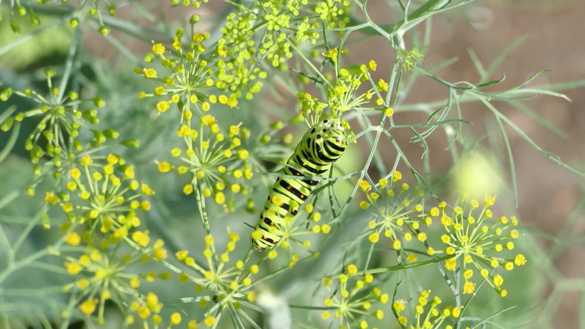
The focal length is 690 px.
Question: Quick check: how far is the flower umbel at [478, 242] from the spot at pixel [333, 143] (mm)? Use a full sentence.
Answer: Measured point to point, the flower umbel at [478, 242] and the spot at pixel [333, 143] are 44 millimeters apart.

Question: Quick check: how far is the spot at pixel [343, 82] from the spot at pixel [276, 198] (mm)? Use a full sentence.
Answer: Measured point to point, the spot at pixel [343, 82] and the spot at pixel [276, 198] are 31 millimeters apart.

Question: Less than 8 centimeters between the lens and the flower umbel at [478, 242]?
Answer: nope

